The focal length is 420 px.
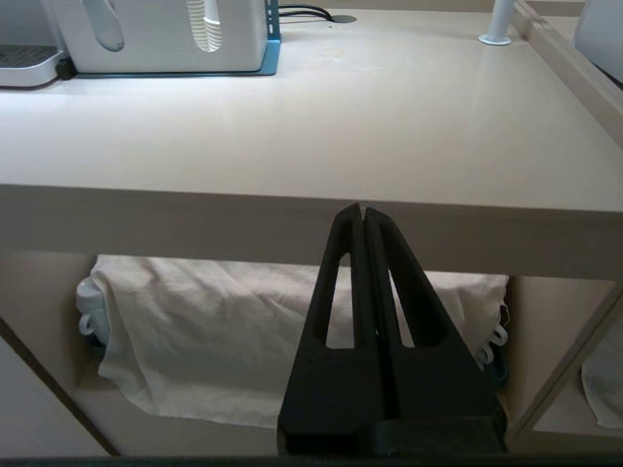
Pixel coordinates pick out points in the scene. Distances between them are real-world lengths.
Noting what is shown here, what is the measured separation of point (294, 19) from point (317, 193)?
596 mm

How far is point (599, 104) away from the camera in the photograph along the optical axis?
1.701ft

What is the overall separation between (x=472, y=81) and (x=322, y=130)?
0.871 ft

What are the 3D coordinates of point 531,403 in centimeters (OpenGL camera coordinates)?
(35.6, -27.7, -67.4)

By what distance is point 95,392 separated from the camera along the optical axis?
0.802 m

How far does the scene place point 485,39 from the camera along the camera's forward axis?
29.64 inches

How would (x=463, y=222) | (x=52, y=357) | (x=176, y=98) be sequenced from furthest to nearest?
1. (x=52, y=357)
2. (x=176, y=98)
3. (x=463, y=222)

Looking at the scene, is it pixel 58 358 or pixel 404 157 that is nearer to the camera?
pixel 404 157

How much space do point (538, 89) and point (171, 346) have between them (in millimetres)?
736

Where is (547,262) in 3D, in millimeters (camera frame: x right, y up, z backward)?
(249, -31, -441)

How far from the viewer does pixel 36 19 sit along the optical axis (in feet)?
2.107

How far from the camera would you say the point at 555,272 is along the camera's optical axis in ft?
1.486

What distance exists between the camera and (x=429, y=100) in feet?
1.871

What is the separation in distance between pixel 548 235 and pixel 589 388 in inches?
20.73

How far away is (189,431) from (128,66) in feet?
2.169

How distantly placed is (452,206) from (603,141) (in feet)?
0.768

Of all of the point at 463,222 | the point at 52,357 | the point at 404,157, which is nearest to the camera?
the point at 463,222

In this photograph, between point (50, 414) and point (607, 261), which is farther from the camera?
point (50, 414)

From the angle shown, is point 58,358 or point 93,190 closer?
point 93,190

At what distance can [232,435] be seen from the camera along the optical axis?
0.812m

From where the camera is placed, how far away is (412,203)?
15.94 inches

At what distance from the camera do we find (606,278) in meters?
0.458

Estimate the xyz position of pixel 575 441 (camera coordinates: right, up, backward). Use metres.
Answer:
(0.471, -0.371, -0.735)
